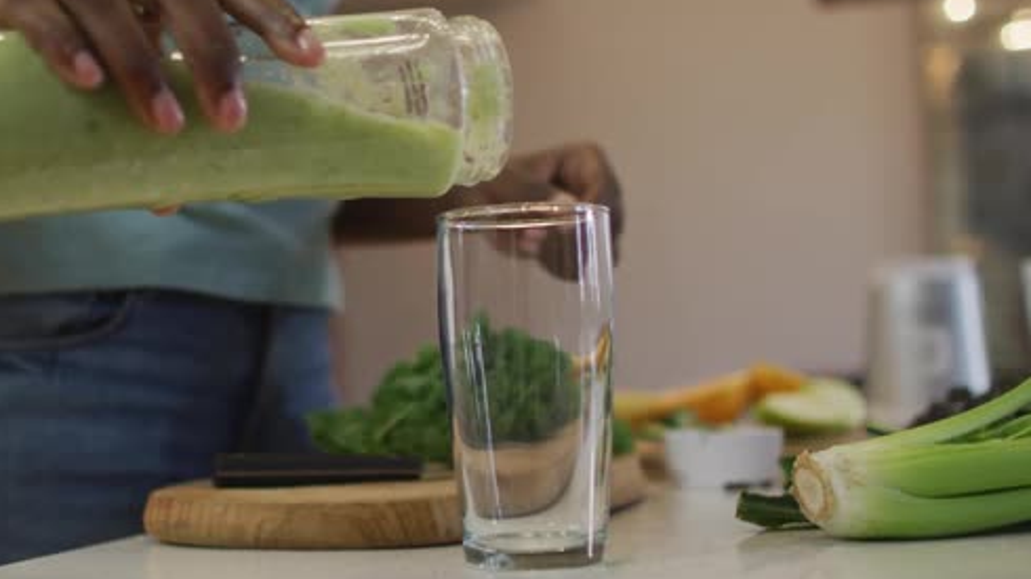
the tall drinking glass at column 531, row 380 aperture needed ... 71 millimeters
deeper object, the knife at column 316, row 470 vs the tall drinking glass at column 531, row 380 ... the knife
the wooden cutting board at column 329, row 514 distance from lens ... 1111 millimeters
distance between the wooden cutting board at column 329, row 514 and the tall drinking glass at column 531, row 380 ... 170 millimeters
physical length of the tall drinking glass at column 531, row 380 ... 158 millimeters
